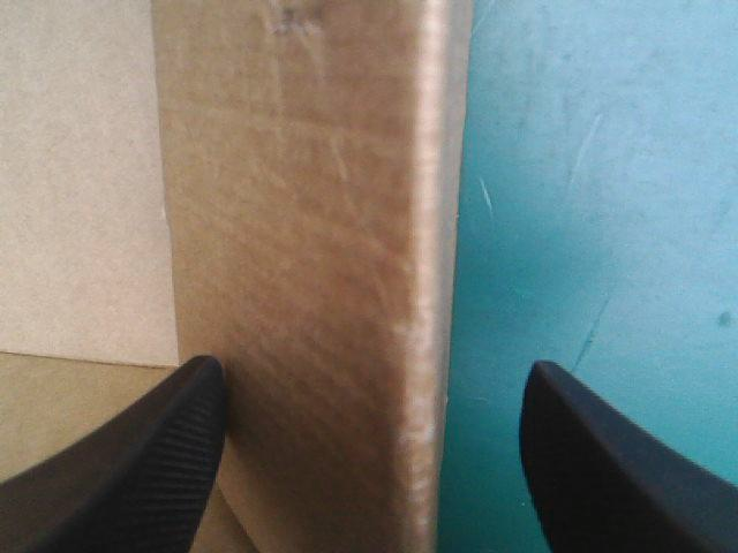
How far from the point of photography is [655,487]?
0.246 ft

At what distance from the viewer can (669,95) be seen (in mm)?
152

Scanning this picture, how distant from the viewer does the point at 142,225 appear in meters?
0.184

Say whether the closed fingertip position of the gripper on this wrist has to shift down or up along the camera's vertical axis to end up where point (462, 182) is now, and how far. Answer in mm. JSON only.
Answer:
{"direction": "up", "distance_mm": 52}

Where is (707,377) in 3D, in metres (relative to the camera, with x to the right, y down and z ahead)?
(0.098, 0.037, 0.167)

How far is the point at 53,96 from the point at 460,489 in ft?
0.592

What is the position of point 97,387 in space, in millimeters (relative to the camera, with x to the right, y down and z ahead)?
(-89, 45, 189)

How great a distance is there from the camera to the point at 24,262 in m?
0.194

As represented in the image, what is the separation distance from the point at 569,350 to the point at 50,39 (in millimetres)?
183

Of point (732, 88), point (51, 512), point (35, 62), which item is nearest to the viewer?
point (51, 512)

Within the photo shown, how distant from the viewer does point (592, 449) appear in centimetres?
8.9

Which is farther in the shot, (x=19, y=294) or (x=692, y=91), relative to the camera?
(x=19, y=294)

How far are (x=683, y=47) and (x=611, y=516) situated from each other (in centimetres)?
12.2

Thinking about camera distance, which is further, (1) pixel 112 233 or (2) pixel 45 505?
(1) pixel 112 233

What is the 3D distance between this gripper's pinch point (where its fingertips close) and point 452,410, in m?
0.069

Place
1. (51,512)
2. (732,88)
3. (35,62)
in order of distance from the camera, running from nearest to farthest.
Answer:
(51,512) < (732,88) < (35,62)

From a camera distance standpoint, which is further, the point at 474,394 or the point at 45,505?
the point at 474,394

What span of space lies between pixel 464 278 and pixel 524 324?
0.90 inches

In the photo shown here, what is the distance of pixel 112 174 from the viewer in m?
0.182

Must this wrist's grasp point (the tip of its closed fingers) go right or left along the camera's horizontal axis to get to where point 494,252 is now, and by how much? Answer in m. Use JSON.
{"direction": "right", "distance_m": 0.036}

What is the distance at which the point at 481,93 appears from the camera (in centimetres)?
16.0

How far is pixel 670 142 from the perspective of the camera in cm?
15.4

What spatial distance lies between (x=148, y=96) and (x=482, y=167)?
0.103 metres

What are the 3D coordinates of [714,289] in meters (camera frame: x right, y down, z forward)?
(0.097, 0.011, 0.161)

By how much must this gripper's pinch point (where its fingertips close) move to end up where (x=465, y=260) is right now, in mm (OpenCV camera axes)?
(28, -29, 49)

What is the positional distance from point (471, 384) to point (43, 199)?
0.150 m

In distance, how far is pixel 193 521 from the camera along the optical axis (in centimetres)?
10.4
